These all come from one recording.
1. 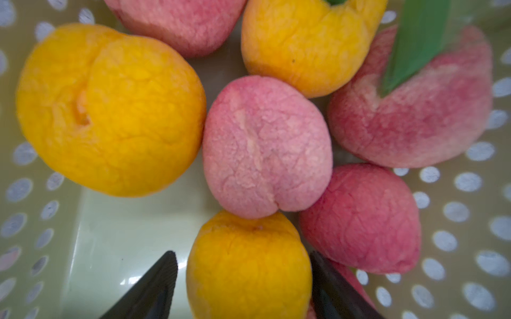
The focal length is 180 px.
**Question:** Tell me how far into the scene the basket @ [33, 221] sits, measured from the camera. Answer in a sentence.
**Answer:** Its depth is about 8.5 cm.

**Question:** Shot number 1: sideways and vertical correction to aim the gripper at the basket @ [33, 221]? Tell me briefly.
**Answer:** 10.1 cm to the left and 2.5 cm up.

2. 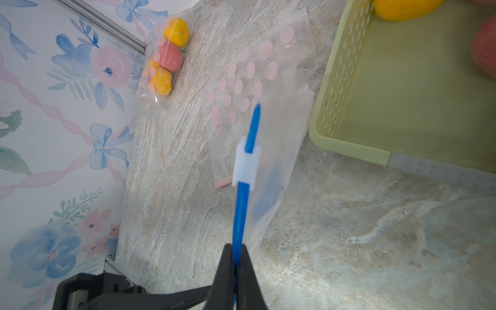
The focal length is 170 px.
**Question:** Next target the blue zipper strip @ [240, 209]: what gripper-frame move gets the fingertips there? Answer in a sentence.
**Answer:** 0.1 cm to the right, 2.8 cm up and 0.2 cm forward to get there.

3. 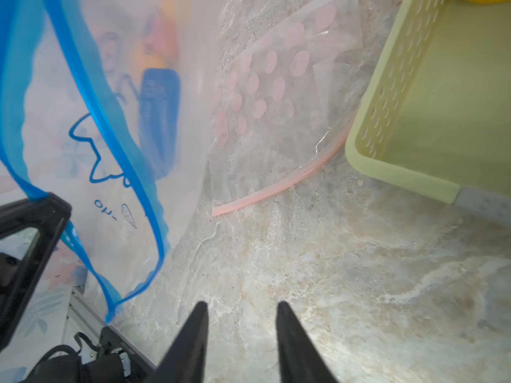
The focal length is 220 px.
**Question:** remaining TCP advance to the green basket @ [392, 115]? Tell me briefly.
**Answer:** Approx. 14.3 cm.

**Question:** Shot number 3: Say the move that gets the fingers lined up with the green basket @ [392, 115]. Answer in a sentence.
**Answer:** Translate 13.4 cm to the right and 5.8 cm up.

